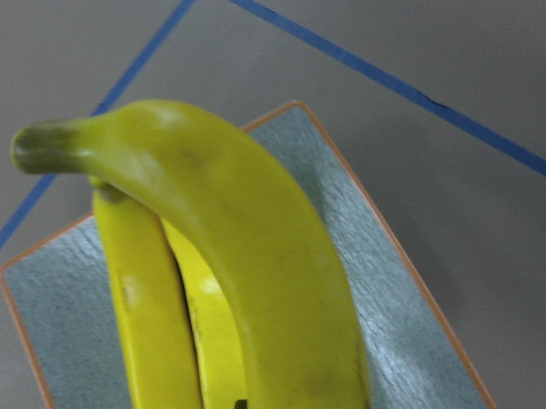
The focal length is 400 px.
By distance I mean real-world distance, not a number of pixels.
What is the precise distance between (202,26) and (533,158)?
26.9 cm

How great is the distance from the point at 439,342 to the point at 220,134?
15.4 cm

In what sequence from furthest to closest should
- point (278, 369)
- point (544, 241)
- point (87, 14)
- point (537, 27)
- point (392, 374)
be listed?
point (87, 14), point (537, 27), point (544, 241), point (392, 374), point (278, 369)

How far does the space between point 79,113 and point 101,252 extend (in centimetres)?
14.2

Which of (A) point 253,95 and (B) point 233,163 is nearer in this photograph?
(B) point 233,163

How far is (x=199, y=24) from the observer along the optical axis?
32.3 centimetres

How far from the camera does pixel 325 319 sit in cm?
12.3

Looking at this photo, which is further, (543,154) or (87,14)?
(87,14)

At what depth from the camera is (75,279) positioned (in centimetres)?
23.6

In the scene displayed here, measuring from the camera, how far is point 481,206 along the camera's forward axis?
0.27m

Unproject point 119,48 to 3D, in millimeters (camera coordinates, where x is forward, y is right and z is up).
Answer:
(327, -127, 130)

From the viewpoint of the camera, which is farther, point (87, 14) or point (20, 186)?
point (87, 14)

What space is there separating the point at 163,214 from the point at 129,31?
258mm

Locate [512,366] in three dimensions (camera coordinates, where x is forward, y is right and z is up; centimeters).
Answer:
(25.5, 15.5, -10.4)

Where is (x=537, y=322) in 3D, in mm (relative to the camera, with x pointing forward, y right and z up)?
(258, 173, -76)

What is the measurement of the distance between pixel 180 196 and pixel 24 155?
2.72 inches

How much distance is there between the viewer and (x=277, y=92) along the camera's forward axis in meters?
0.30

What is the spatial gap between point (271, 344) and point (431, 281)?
18.3cm

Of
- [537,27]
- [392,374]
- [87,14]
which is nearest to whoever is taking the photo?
[392,374]

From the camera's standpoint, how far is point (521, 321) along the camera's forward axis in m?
0.26

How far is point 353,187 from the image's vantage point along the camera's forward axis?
22.4 cm

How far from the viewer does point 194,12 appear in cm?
32.6

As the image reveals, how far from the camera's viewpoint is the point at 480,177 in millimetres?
278
